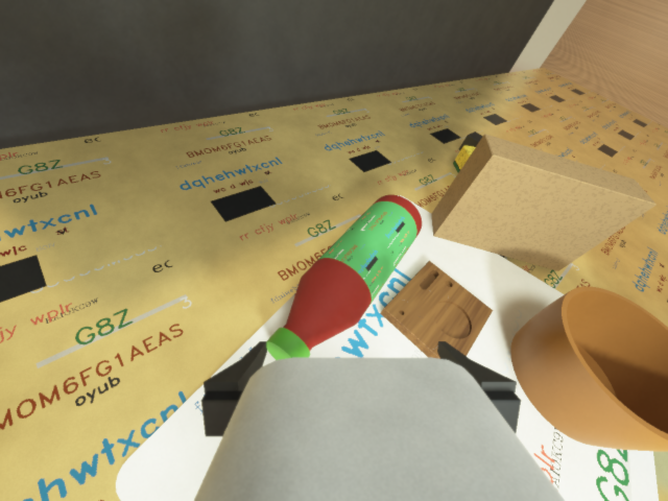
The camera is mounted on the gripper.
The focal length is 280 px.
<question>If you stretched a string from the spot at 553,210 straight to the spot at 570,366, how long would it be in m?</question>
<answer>Around 0.164 m.</answer>
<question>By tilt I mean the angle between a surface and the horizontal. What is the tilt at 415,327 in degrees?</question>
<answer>Around 1°.</answer>
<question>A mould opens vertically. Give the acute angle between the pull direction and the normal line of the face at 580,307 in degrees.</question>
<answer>Around 86°.</answer>
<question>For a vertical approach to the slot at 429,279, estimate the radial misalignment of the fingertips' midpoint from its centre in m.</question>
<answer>Around 0.144 m.</answer>
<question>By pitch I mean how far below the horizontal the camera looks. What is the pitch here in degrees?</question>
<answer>Around 50°.</answer>
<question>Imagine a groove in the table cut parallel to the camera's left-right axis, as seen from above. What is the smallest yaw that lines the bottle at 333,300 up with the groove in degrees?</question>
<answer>Around 56°.</answer>
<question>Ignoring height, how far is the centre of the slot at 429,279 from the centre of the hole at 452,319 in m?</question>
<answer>Around 0.044 m.</answer>
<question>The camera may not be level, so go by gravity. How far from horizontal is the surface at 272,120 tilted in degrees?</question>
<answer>Around 0°.</answer>
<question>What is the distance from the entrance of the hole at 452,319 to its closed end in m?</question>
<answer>Around 0.003 m.</answer>
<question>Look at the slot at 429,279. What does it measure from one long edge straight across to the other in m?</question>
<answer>Around 0.008 m.</answer>
